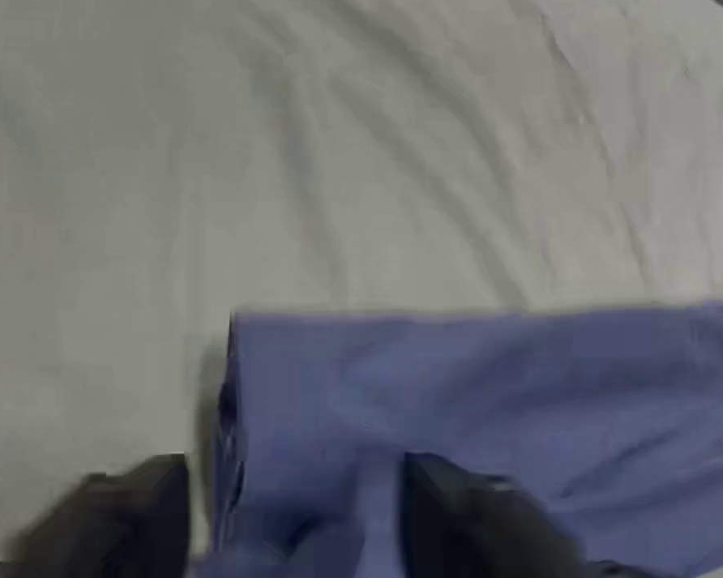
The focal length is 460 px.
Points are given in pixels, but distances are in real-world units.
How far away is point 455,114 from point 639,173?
160 millimetres

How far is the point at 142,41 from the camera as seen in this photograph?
10.27 inches

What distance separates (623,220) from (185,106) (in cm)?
29.6

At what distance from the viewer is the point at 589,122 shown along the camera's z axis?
0.33 m

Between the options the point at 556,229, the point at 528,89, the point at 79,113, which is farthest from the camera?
the point at 528,89

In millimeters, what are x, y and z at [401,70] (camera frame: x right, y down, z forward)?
(32, -155, 306)

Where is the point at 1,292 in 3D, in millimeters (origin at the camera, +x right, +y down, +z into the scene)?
(-165, 4, 169)

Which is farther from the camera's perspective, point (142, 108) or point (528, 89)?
point (528, 89)

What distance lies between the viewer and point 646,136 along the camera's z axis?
0.35 m

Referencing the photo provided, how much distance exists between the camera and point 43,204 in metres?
0.19

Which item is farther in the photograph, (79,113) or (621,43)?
(621,43)

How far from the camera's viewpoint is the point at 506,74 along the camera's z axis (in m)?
0.34

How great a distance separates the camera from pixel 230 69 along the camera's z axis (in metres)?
0.26

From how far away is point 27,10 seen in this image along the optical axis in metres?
0.26

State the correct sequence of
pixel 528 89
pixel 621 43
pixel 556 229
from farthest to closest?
pixel 621 43 > pixel 528 89 > pixel 556 229

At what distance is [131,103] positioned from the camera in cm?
23.2

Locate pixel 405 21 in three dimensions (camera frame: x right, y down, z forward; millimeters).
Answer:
(44, -222, 345)

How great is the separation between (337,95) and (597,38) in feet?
1.18

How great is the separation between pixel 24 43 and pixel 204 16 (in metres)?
0.14

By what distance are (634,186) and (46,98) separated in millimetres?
410

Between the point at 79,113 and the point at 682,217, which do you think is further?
the point at 682,217

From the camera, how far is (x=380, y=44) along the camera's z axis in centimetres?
31.6

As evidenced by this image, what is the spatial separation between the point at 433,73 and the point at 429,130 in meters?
0.07
